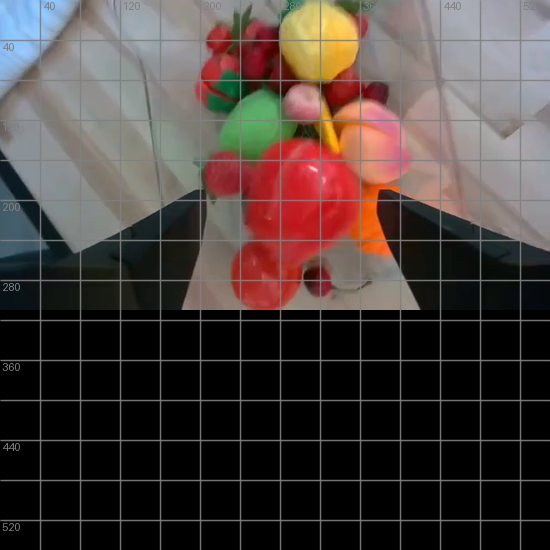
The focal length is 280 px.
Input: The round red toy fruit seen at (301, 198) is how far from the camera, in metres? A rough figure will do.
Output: About 0.14 m.
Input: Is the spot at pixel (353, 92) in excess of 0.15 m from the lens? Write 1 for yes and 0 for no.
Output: 1
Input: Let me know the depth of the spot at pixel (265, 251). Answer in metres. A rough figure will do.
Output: Somewhere near 0.20 m.
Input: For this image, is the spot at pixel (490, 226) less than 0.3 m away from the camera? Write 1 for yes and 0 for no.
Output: 1
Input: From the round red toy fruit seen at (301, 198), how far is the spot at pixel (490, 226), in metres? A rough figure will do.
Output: Close to 0.17 m.
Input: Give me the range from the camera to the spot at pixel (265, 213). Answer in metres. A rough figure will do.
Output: It's about 0.14 m away.
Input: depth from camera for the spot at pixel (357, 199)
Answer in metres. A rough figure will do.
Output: It's about 0.15 m away.
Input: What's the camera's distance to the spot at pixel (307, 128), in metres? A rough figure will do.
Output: Approximately 0.20 m.
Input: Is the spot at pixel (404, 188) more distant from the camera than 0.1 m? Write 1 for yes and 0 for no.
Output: 1
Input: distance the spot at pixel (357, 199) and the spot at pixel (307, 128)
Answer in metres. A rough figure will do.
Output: That's roughly 0.07 m.
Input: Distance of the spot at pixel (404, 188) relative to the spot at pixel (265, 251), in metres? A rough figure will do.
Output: ~0.12 m
